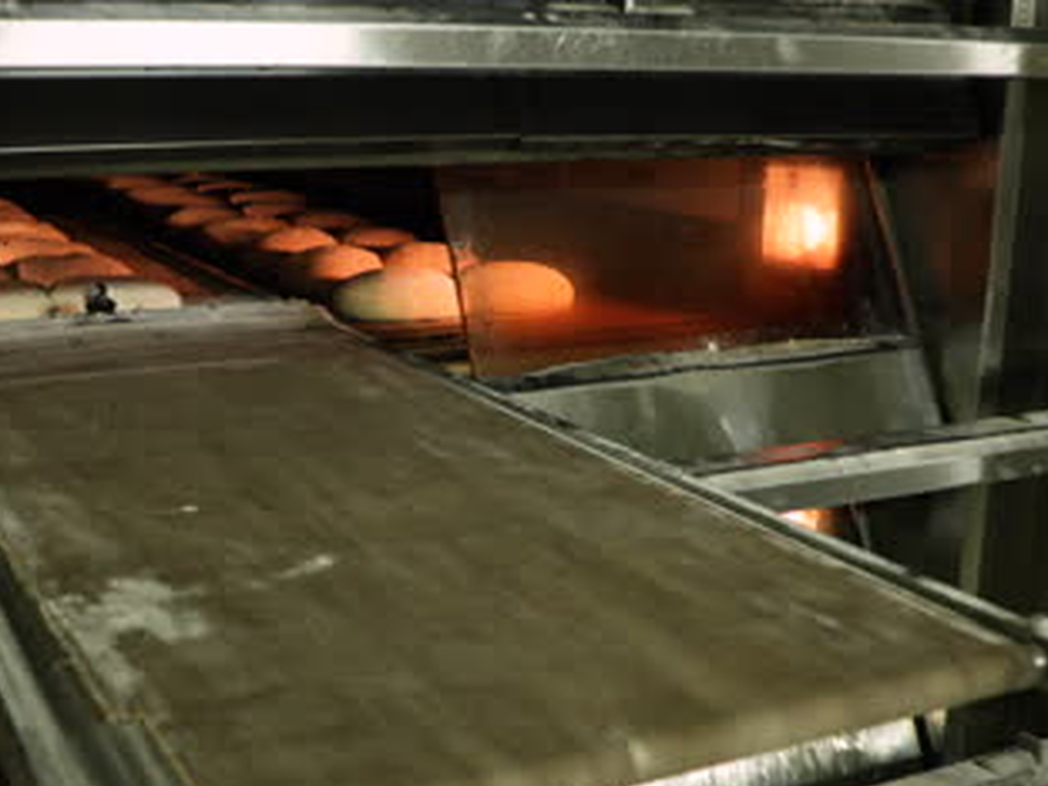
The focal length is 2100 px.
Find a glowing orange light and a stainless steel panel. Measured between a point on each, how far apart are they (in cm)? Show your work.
Glowing orange light: pixel (801, 216), depth ~ 330.7 cm
Stainless steel panel: pixel (750, 404), depth ~ 315.9 cm
Offset across the image ~ 31.7 cm
Depth offset = 330.7 - 315.9 = 14.8 cm
Straight-line distance = sqrt(offset across the image**2 + depth offset**2) = sqrt(31.7**2 + 14.8**2) = 35.0 cm
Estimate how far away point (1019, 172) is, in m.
3.246
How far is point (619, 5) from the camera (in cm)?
281.5
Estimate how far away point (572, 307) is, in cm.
309.4
